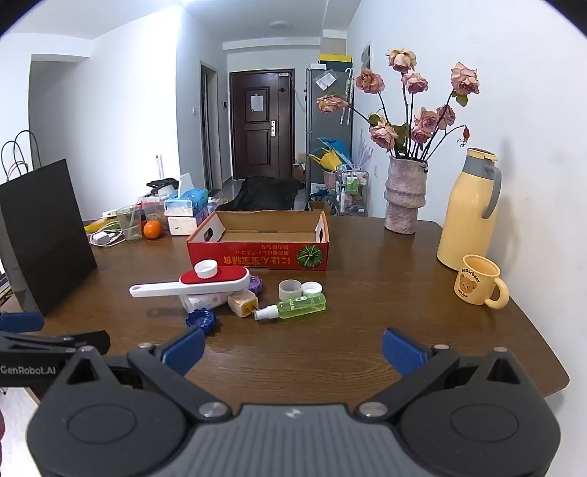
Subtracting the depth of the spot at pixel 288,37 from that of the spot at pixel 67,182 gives -2.91 m.
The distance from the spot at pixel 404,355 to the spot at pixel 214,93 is 4.70 m.
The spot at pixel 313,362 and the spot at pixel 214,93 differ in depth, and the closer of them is the spot at pixel 313,362.
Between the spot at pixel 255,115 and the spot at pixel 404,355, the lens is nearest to the spot at pixel 404,355.
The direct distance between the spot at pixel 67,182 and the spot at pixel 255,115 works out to 4.63 m.
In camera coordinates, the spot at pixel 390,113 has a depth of 1.59 m.
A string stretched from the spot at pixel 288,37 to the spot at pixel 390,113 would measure 3.44 m.
